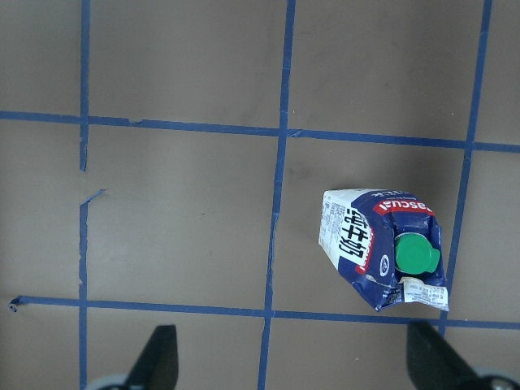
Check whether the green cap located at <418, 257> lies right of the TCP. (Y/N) Y
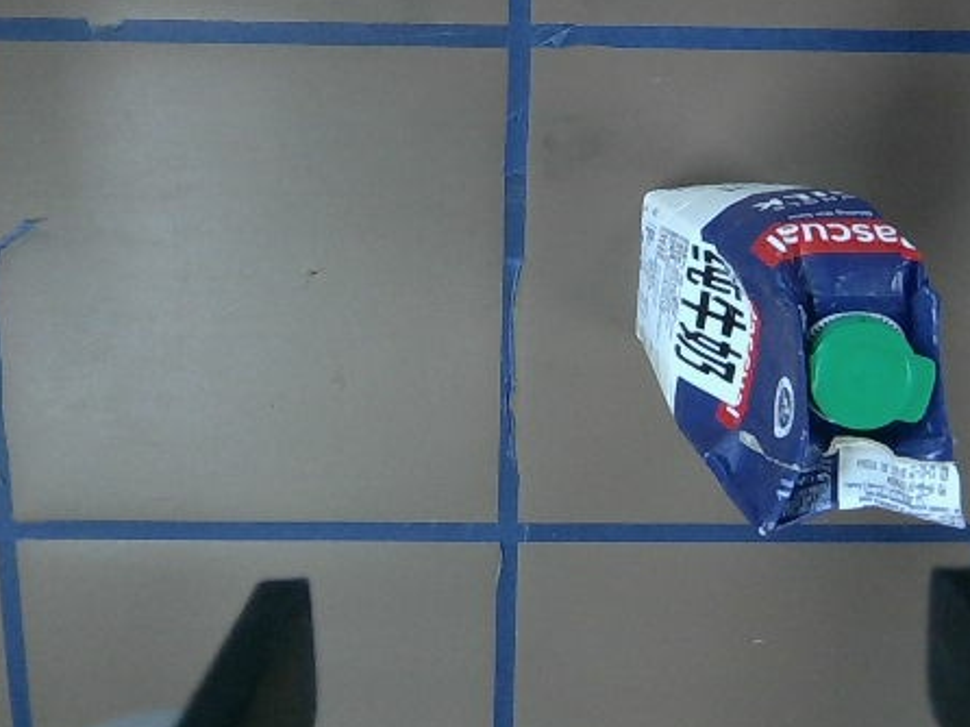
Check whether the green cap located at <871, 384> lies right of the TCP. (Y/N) Y
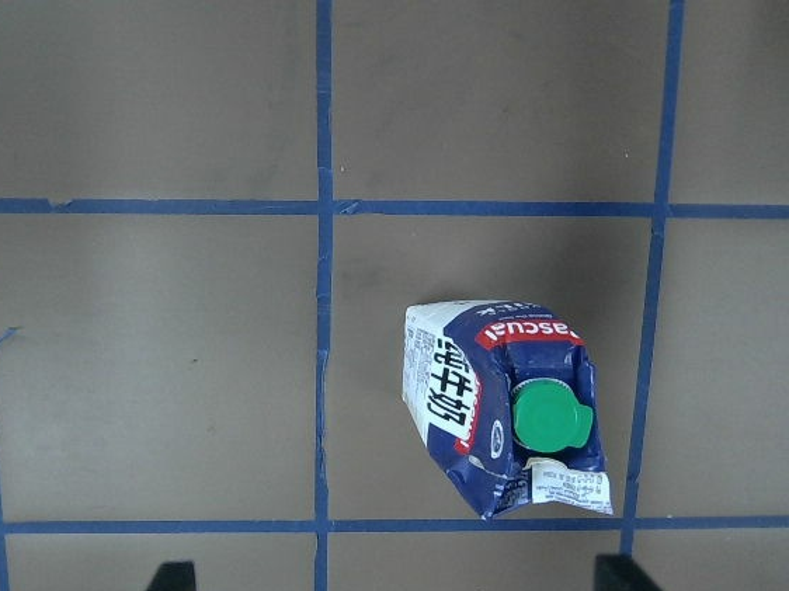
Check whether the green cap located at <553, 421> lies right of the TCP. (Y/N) Y
